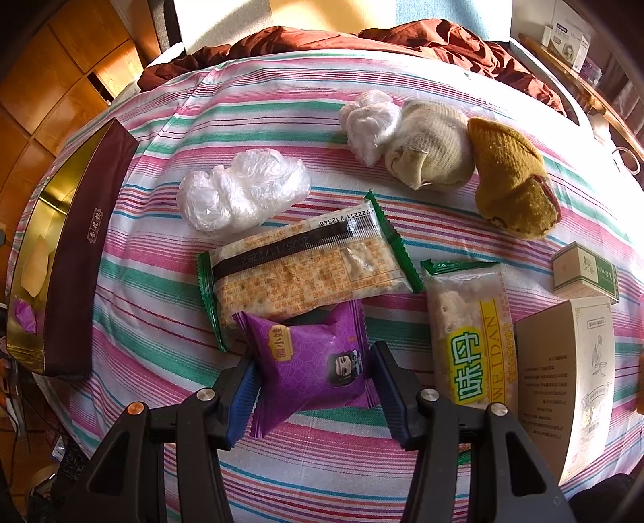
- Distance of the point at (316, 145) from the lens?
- Maybe 16.5 centimeters.
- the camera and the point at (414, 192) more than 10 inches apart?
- No.
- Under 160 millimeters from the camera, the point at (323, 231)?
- Yes.
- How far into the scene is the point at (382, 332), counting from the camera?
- Maybe 12.4 centimeters.
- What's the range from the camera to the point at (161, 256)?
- Its depth is about 15.2 centimeters.
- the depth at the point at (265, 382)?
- I'd estimate 9.6 centimeters.
